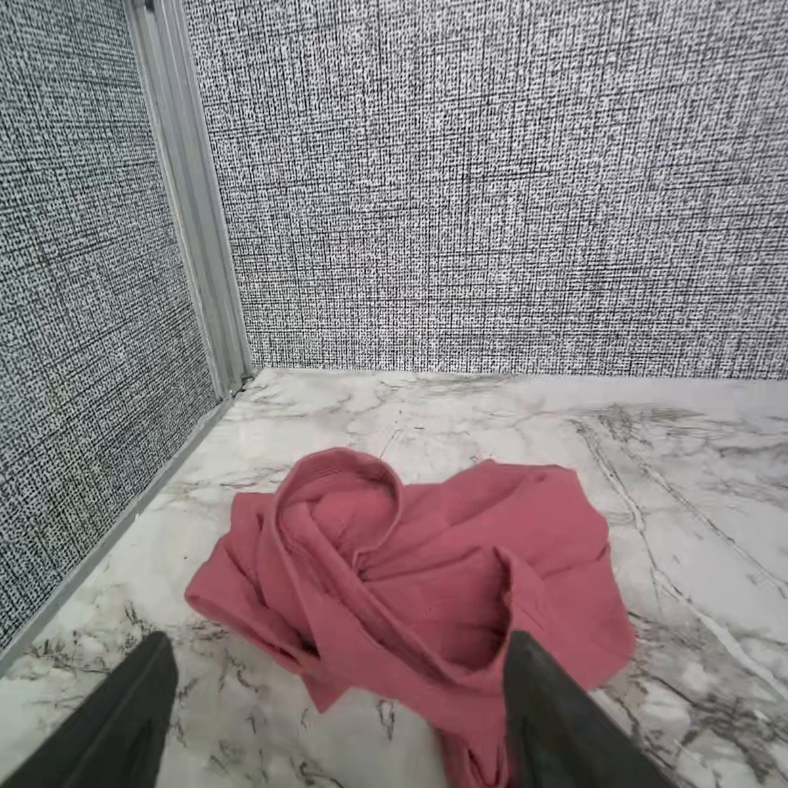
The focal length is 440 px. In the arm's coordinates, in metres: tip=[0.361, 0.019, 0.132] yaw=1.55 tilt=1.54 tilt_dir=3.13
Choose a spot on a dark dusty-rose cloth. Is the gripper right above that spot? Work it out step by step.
Dark dusty-rose cloth: at (377, 581)
Spot straight below the gripper: below the image
Error right in the image ≈ 0.016 m
Error up in the image ≈ 0.092 m
Image right, in the arm's axes = (cos(yaw), sin(yaw)) = (cos(1.55), sin(1.55)) = (0.021, 1.000)
Image up, in the arm's axes = (-sin(yaw), cos(yaw)) = (-1.000, 0.021)
Move = error right · image right + error up · image up = 0.016 · (0.021, 1.000) + 0.092 · (-1.000, 0.021) = (-0.092, 0.018) m
Target = tip + move = (0.361, 0.019) + (-0.092, 0.018) = (0.269, 0.037) m
Length of the move = √((-0.092)² + 0.018²) = 0.094 m
Lined up (within 0.02 m)? 0.094 ≥ 0.02, so no
